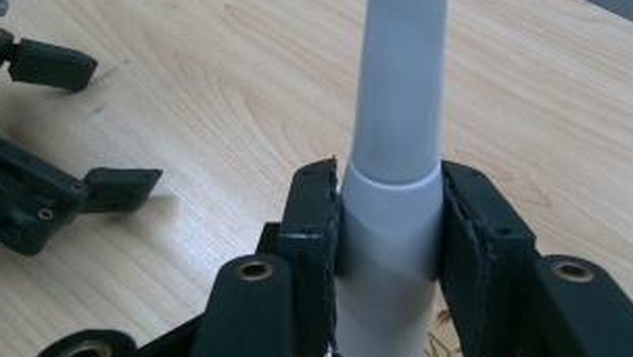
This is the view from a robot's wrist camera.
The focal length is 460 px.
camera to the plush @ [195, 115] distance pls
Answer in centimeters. The camera can't see the plush from here.
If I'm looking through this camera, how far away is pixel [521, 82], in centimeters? Close to 29.3 centimetres.
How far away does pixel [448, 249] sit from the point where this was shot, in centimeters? About 8.9 centimetres from the camera.
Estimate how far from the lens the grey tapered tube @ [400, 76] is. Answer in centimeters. Roughly 7.4 centimetres from the viewpoint.
